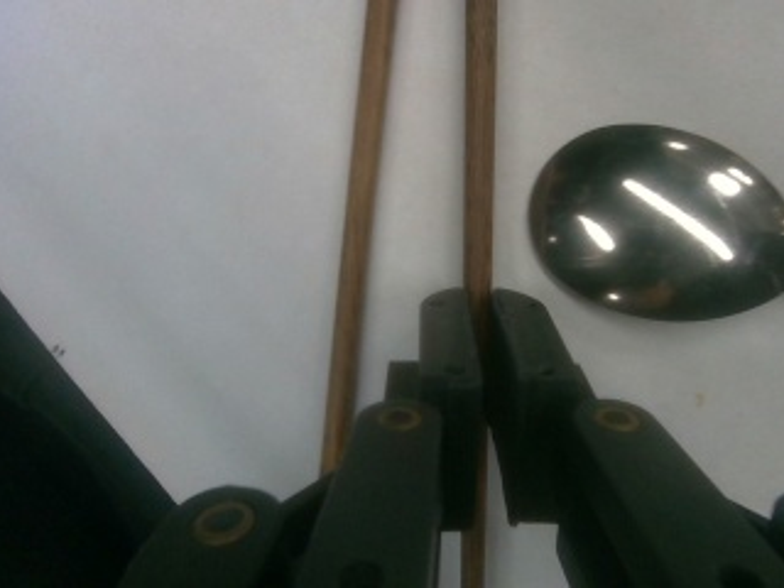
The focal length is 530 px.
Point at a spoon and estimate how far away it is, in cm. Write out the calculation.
Location: (667, 238)
Edge pixels: (739, 311), (741, 156)
Size in the image = sqrt((741 - 739)**2 + (311 - 156)**2) = 155 px
Real size ~ 3.1 cm
Depth = focal length * real size / size in the image = 530 * 3.1 / 155 = 10.6 cm
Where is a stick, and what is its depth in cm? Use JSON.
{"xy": [378, 33], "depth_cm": 11.0}
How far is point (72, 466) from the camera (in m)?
0.135
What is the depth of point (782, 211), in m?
0.105
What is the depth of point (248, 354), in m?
0.119
